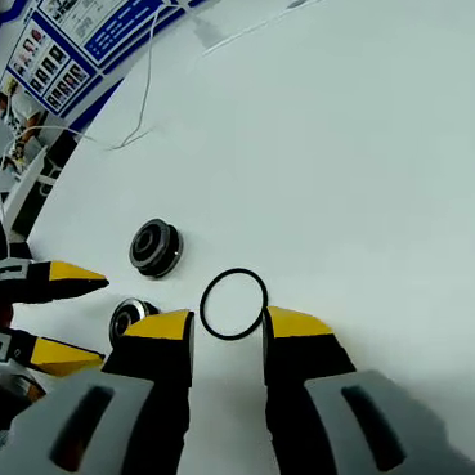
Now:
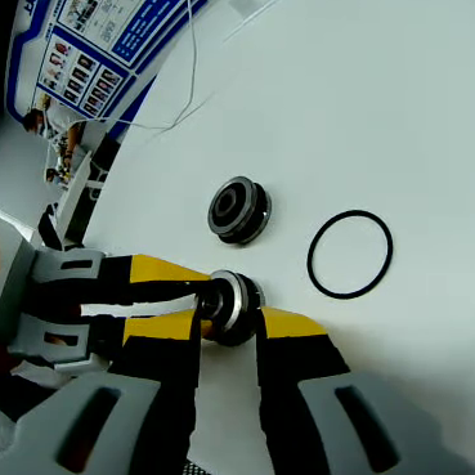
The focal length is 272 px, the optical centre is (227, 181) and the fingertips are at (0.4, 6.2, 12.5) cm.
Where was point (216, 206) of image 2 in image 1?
[137, 242]
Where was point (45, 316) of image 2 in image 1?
out of view
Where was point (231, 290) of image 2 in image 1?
[137, 316]
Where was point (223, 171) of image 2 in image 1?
[152, 205]
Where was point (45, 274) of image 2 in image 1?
out of view
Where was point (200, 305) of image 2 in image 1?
[113, 325]
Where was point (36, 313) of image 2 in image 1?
out of view
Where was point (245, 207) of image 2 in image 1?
[158, 248]
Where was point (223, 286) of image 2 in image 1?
[132, 311]
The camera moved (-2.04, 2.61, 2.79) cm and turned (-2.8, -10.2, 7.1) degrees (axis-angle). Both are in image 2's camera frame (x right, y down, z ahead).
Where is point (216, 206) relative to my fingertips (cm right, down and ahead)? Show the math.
Same point in image 1: (137, 242)
Lens distortion: too large to triangulate
Estimated depth ≈ 18.2 cm
Right of the camera = (x - centre x) × depth / focal length = (216 - 227) × 18.2 / 272 = -0.7 cm
Down from the camera = (y - centre y) × depth / focal length = (206 - 181) × 18.2 / 272 = 1.7 cm
From the fingertips = (right, down, depth) - fingertips = (-0.7, 1.7, 18.2) - (0.4, 6.2, 12.5) = (-1.1, -4.5, 5.7) cm
Between the fingers? no
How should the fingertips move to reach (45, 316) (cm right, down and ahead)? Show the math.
Same point in image 1: out of view, so can't triangulate
Estimated depth ≈ 13.5 cm
Right of the camera ≈ -12.1 cm
Down from the camera ≈ 9.0 cm
From the fingertips = (right, down, depth) - fingertips = (-12.1, 9.0, 13.5) - (0.4, 6.2, 12.5) = (-12.5, 2.8, 1.0) cm
Between the fingers? no
